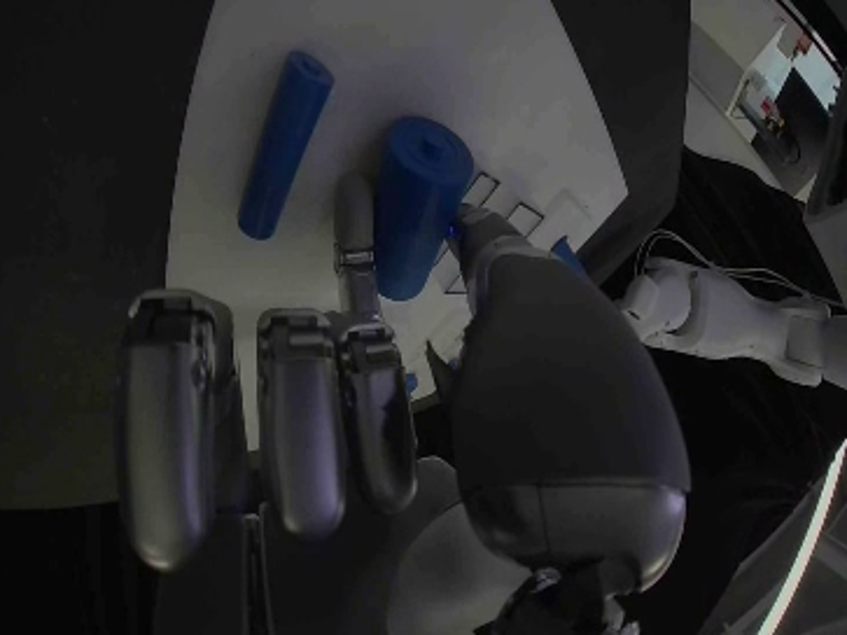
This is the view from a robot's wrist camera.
**Question:** Find the thinner blue rod and give the pixel.
**Answer:** (285, 138)

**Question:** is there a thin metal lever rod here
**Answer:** nope

